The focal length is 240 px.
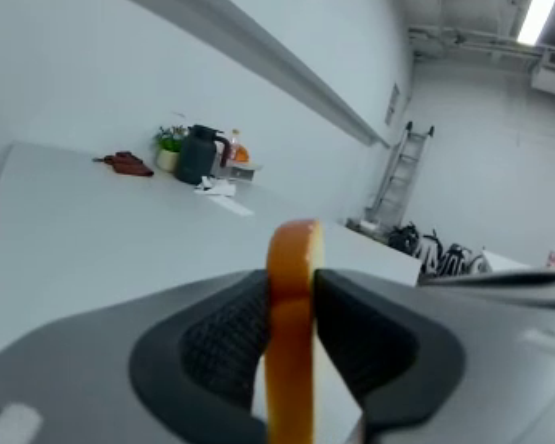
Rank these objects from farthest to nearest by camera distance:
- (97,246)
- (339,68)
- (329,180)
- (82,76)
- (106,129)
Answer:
(329,180) → (339,68) → (106,129) → (82,76) → (97,246)

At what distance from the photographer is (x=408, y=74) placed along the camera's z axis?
8.801 ft

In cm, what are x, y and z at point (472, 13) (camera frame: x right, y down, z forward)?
(227.0, -217.8, 158.0)

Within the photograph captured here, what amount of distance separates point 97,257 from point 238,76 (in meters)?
1.01

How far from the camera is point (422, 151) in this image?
9.688ft

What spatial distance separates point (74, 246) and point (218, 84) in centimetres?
90.8

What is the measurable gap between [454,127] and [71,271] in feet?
12.77

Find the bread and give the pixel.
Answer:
(289, 382)

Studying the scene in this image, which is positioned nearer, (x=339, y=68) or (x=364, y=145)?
(x=339, y=68)

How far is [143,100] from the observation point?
743mm

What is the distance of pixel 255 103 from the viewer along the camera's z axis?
1.16m

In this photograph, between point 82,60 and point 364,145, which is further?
point 364,145

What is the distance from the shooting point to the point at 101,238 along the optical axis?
0.36 m

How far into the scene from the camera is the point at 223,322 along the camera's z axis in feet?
0.27

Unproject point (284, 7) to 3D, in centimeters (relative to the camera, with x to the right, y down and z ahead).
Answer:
(2.9, -96.8, 81.6)

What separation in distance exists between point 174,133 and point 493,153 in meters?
3.71

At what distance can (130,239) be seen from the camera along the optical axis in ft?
1.31

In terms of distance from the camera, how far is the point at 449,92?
2663mm
